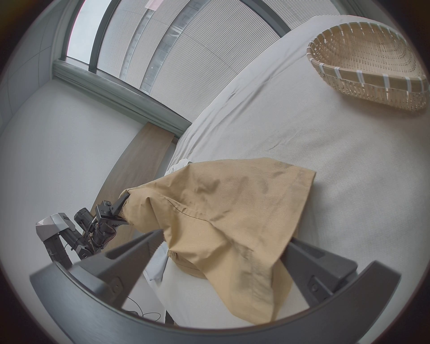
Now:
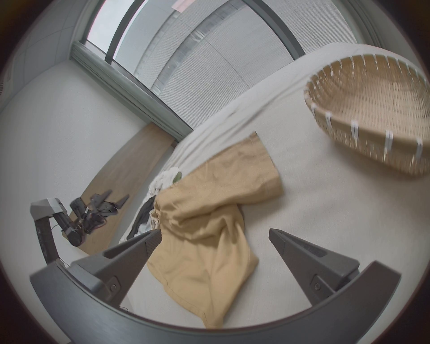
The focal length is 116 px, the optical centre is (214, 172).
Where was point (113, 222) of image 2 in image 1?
[129, 228]
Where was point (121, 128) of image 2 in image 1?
[119, 134]
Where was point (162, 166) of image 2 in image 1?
[167, 164]
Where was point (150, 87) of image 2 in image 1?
[141, 87]
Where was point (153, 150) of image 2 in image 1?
[155, 150]
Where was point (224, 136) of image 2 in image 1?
[230, 116]
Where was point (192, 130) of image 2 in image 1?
[190, 122]
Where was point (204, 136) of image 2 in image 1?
[206, 123]
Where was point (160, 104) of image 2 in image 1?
[154, 103]
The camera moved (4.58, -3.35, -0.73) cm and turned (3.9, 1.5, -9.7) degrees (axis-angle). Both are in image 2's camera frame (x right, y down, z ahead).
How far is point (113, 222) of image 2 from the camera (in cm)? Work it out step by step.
Same point in image 1: (129, 228)
Lens distortion: too large to triangulate
Depth ≈ 68.1 cm
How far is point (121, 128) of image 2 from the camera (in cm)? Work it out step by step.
Same point in image 1: (119, 134)
Lens distortion: too large to triangulate
Depth ≈ 105.4 cm
